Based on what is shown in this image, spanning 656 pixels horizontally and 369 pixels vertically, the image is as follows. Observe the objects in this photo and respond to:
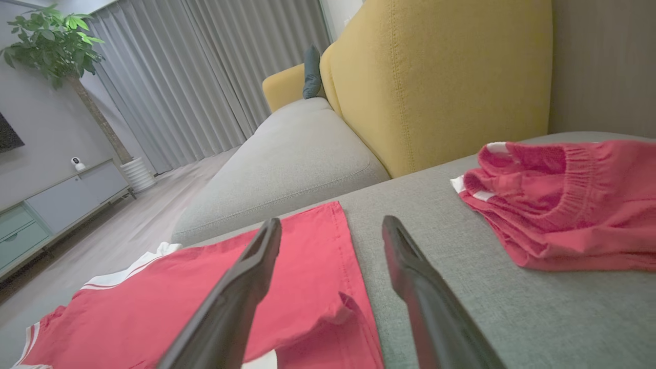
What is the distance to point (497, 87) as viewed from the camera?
43.1 cm

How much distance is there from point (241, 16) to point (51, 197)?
9.190 feet

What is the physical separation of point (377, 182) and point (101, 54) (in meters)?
4.268

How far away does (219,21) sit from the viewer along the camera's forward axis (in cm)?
306.4

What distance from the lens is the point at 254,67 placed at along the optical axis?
3.343 metres

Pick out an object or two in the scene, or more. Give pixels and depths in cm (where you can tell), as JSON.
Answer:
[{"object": "plant", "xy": [45, 35]}, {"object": "yellow backrest", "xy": [441, 77], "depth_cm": 42.2}]

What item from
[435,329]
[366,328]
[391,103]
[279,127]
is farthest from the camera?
[279,127]

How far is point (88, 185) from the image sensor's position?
2.335 m

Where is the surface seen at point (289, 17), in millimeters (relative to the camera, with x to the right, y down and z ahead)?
(-485, -2357, 3122)

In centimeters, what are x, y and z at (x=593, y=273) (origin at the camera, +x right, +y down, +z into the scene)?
(17.6, 4.5, 15.9)

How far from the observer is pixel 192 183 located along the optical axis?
258.0cm

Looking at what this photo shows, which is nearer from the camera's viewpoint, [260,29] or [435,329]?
[435,329]

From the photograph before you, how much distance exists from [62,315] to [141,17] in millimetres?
4045

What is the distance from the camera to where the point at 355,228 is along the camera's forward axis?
11.22 inches

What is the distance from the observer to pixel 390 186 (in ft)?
1.193

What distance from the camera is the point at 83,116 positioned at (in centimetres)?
274.3

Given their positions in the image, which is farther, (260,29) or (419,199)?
(260,29)

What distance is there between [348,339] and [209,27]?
4.000 meters
